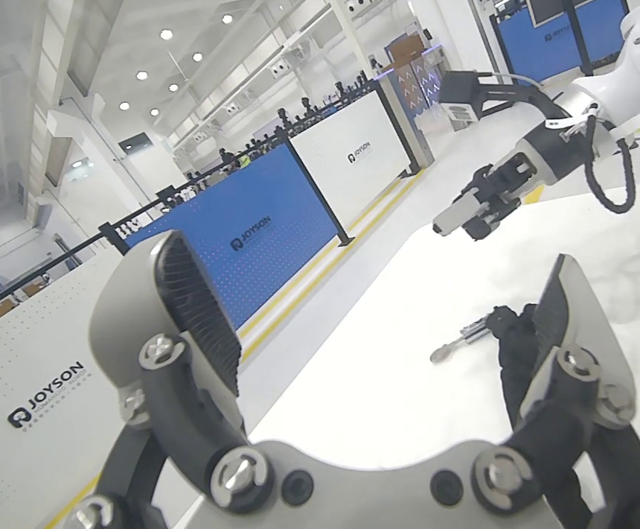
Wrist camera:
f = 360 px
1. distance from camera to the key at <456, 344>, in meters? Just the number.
0.416
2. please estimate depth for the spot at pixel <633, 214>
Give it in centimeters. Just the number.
40.4
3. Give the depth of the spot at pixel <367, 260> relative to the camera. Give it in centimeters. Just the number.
248.4
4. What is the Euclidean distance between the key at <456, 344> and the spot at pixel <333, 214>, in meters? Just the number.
2.788
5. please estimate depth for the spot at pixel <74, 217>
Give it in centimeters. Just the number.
642.5
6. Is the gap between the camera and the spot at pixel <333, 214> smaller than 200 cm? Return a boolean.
False
